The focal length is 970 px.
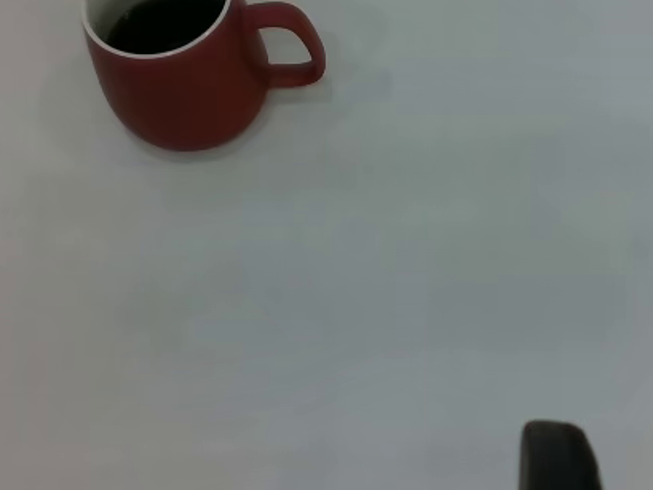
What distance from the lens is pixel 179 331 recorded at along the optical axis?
0.528 metres

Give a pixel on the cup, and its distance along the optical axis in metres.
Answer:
[181,85], 0.509 metres

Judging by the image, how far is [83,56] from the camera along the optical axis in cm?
61.9

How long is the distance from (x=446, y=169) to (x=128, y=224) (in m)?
0.185

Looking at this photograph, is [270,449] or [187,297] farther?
[187,297]

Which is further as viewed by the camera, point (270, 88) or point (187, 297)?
point (270, 88)

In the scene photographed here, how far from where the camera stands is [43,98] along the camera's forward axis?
0.607 meters

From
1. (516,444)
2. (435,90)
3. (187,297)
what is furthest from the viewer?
(435,90)

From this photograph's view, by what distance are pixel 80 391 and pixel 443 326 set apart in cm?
19.2

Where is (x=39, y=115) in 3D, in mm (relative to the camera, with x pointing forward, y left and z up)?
(600, 173, 78)

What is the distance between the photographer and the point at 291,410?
50.3 cm

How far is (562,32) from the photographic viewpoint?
0.603m

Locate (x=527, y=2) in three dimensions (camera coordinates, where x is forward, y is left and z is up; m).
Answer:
(0.616, -0.129, 0.156)

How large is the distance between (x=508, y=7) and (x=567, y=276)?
19.3 cm

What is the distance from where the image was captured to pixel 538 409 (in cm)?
49.3

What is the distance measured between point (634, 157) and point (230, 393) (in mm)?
267

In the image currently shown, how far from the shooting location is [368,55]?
0.606 meters

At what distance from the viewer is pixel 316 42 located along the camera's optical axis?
55.4 cm
